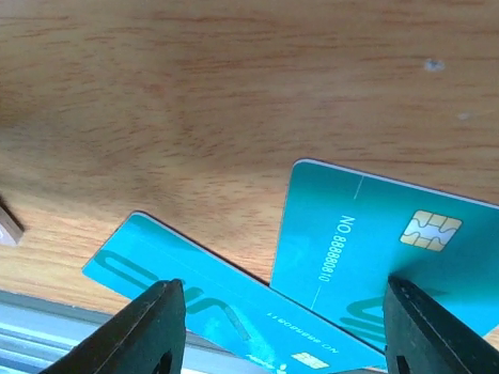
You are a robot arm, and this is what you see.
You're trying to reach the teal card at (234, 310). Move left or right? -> Left
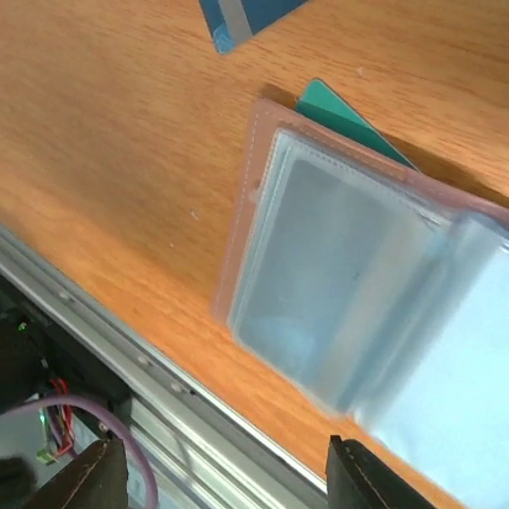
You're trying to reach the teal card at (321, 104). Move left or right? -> Right
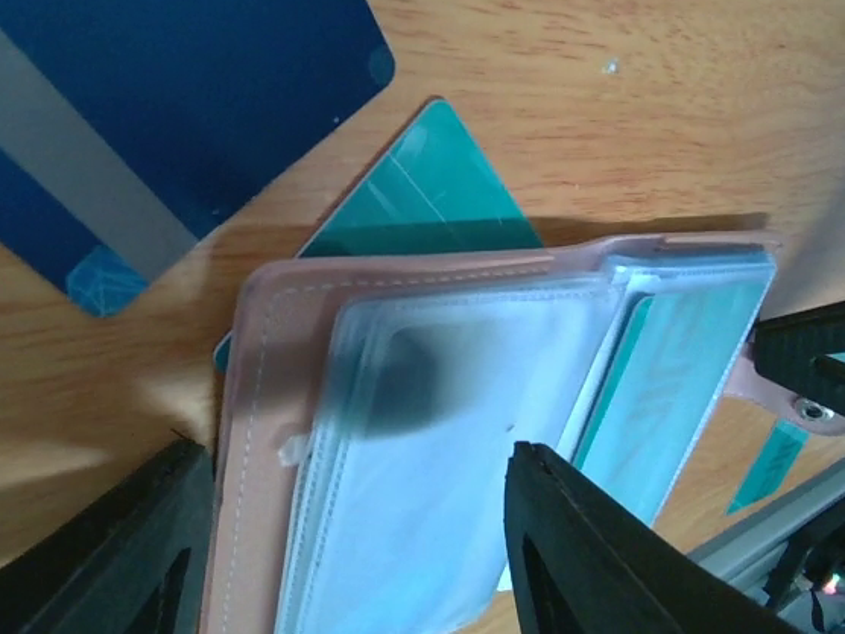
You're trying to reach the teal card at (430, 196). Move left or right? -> Right
